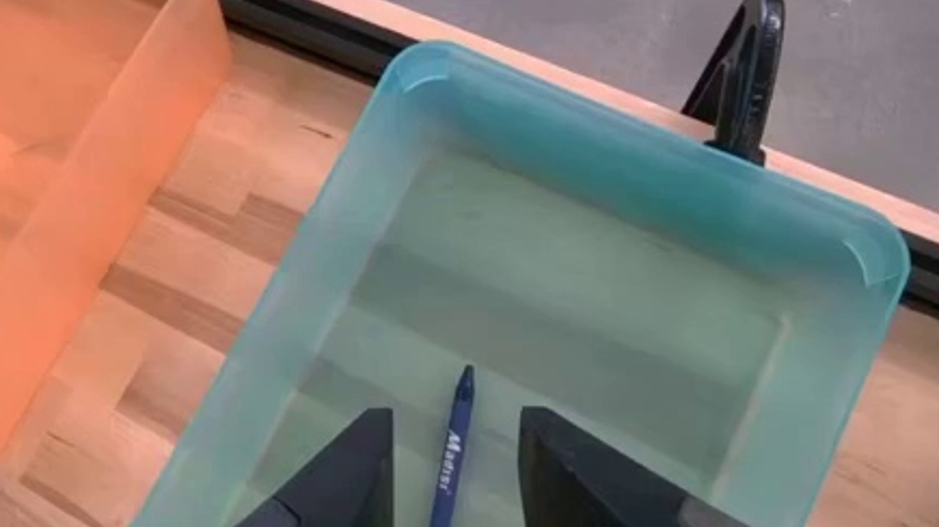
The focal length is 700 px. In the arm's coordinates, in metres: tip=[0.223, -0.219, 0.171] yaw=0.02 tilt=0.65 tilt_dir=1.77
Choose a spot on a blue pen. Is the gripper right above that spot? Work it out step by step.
Blue pen: at (454, 452)
Spot straight below the gripper: (485, 484)
Offset right in the picture ≈ -0.012 m
Offset up in the picture ≈ 0.012 m
Picture right, in the arm's axes = (cos(yaw), sin(yaw)) = (cos(0.02), sin(0.02)) = (1.000, 0.020)
Picture up, in the arm's axes = (-sin(yaw), cos(yaw)) = (-0.020, 1.000)
Move = offset right · picture right + offset up · picture up = -0.012 · (1.000, 0.020) + 0.012 · (-0.020, 1.000) = (-0.012, 0.012) m
New position = tip + move = (0.223, -0.219) + (-0.012, 0.012) = (0.211, -0.207) m
Distance to move = √((-0.012)² + 0.012²) = 0.017 m
Lined up (within 0.02 m)? 0.017 < 0.02, so yes
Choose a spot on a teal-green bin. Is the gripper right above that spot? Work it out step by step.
Teal-green bin: at (545, 242)
Spot straight below the gripper: (485, 484)
Offset right in the picture ≈ 0.029 m
Offset up in the picture ≈ 0.101 m
Picture right, in the arm's axes = (cos(yaw), sin(yaw)) = (cos(0.02), sin(0.02)) = (1.000, 0.020)
Picture up, in the arm's axes = (-sin(yaw), cos(yaw)) = (-0.020, 1.000)
Move = offset right · picture right + offset up · picture up = 0.029 · (1.000, 0.020) + 0.101 · (-0.020, 1.000) = (0.027, 0.102) m
New position = tip + move = (0.223, -0.219) + (0.027, 0.102) = (0.250, -0.117) m
Distance to move = √(0.027² + 0.102²) = 0.106 m
Lined up (within 0.02 m)? 0.106 ≥ 0.02, so no
